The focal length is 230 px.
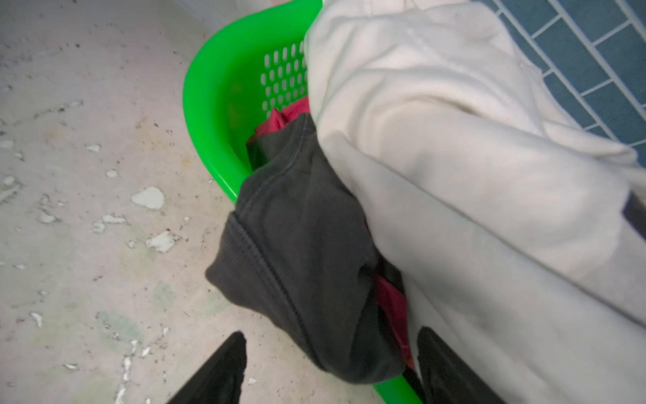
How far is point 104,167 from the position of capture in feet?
0.60

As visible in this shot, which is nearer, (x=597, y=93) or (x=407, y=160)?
(x=407, y=160)

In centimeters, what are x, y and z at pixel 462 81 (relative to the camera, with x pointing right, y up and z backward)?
(6.4, 5.8, -10.9)

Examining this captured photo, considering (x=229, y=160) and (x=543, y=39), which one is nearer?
(x=229, y=160)

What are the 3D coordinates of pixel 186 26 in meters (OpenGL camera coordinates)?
(-0.141, 0.171, -0.226)

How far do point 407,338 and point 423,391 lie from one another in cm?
3.5

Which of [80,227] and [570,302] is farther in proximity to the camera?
[80,227]

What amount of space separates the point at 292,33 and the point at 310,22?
15mm

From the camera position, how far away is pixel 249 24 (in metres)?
0.13

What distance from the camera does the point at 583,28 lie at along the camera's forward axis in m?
0.33

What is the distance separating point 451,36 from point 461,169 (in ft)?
0.28

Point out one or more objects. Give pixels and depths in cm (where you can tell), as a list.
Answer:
- dark grey shirt (303,245)
- cream-white shirt (454,157): 10.0 cm

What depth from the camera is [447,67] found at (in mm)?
119

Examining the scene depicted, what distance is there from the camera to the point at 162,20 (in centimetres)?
21.9

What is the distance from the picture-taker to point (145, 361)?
0.17 metres

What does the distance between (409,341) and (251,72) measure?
0.17 meters

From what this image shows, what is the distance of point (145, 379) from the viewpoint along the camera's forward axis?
0.546 ft

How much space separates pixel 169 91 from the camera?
209 mm
